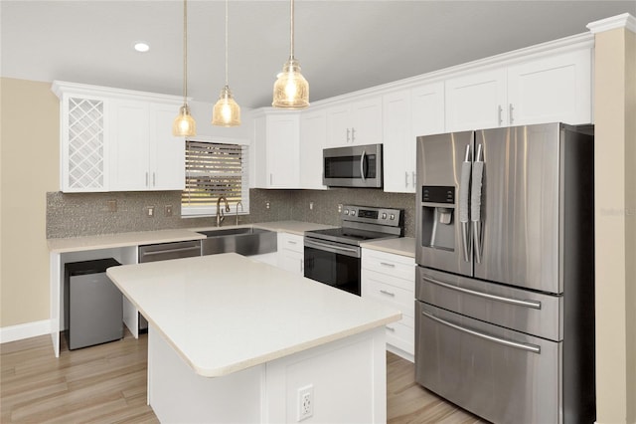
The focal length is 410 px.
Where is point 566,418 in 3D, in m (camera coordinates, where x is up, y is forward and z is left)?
(-1.09, 2.15, -1.31)

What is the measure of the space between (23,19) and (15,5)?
0.19 metres

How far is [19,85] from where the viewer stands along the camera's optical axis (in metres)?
3.62

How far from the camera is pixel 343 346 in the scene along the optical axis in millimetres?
1615

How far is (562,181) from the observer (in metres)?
2.08

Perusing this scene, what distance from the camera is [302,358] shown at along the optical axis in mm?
1491

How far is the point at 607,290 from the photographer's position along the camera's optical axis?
6.94 feet

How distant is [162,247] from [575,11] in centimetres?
360

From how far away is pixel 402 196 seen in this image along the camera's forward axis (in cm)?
404

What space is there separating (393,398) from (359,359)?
1247 millimetres

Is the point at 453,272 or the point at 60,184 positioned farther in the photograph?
the point at 60,184

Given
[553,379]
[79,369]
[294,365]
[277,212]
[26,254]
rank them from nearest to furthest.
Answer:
1. [294,365]
2. [553,379]
3. [79,369]
4. [26,254]
5. [277,212]

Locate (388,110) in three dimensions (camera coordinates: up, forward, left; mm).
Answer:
(913, 3689, -634)

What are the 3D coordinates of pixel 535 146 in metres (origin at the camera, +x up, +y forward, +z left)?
(0.34, 2.15, -1.14)

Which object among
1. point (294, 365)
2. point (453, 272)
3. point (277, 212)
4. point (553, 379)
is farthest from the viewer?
point (277, 212)

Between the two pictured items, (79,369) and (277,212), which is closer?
(79,369)

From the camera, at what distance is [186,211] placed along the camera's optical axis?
15.3 ft

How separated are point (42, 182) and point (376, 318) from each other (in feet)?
11.7

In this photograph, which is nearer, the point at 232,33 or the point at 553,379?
the point at 553,379

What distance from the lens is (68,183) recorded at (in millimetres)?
3652

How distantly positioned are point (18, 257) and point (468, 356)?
385 cm

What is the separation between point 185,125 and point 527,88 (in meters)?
2.14

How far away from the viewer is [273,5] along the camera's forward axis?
248cm
